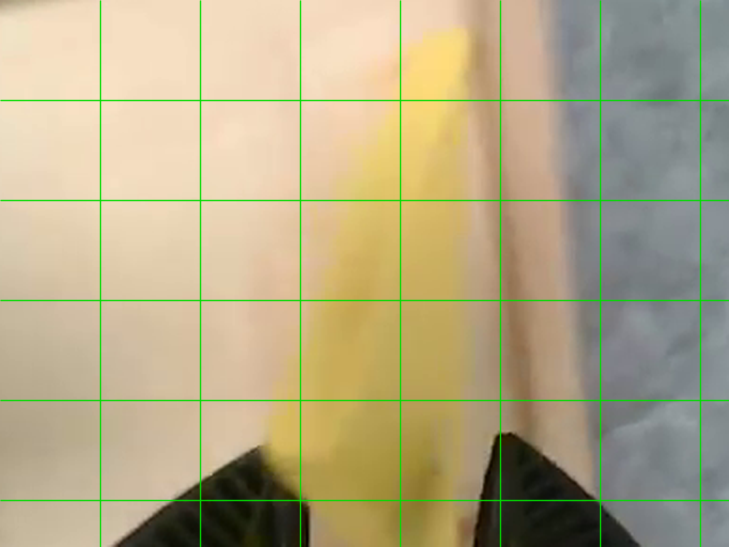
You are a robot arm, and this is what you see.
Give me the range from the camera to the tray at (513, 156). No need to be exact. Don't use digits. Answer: one hundred forty-seven millimetres
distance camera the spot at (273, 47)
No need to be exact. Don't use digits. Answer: one hundred thirty-one millimetres
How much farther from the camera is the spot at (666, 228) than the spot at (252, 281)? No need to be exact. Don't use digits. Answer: thirty-six millimetres
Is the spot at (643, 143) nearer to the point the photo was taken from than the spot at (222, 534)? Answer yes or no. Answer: no
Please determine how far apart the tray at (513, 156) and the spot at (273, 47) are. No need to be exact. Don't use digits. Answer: forty-five millimetres
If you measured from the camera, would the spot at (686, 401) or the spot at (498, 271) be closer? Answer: the spot at (498, 271)
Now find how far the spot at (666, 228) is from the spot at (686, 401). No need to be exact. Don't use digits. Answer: forty millimetres
